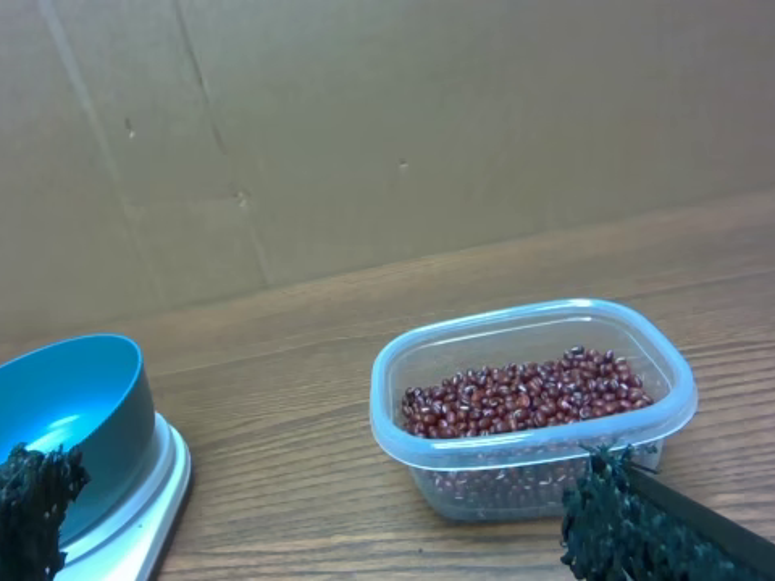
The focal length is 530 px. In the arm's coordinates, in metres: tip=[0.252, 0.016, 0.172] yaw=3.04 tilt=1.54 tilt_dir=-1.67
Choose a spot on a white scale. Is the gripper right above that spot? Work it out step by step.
White scale: pixel (113, 551)
Where the gripper would land: below the picture
Error right in the picture ~ -0.174 m
Error up in the picture ~ 0.137 m
Picture right, in the arm's axes = (cos(yaw), sin(yaw)) = (cos(3.04), sin(3.04)) = (-0.995, 0.101)
Picture up, in the arm's axes = (-sin(yaw), cos(yaw)) = (-0.101, -0.995)
Move = error right * picture right + error up * picture up = -0.174 * (-0.995, 0.101) + 0.137 * (-0.101, -0.995) = (0.159, -0.154) m
New position = tip + move = (0.252, 0.016) + (0.159, -0.154) = (0.411, -0.138) m
Length of the move = sqrt(0.159**2 + (-0.154)**2) = 0.221 m
Lined up (within 0.02 m)? 0.221 >= 0.02, so no
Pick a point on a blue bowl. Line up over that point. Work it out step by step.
Blue bowl: pixel (67, 396)
Where the gripper would land: below the picture
Error right in the picture ~ -0.241 m
Error up in the picture ~ 0.254 m
Picture right, in the arm's axes = (cos(yaw), sin(yaw)) = (cos(3.04), sin(3.04)) = (-0.995, 0.101)
Picture up, in the arm's axes = (-sin(yaw), cos(yaw)) = (-0.101, -0.995)
Move = error right * picture right + error up * picture up = -0.241 * (-0.995, 0.101) + 0.254 * (-0.101, -0.995) = (0.214, -0.277) m
New position = tip + move = (0.252, 0.016) + (0.214, -0.277) = (0.466, -0.261) m
Length of the move = sqrt(0.214**2 + (-0.277)**2) = 0.350 m
Lined up to begin with (within 0.02 m)? 0.350 >= 0.02, so no
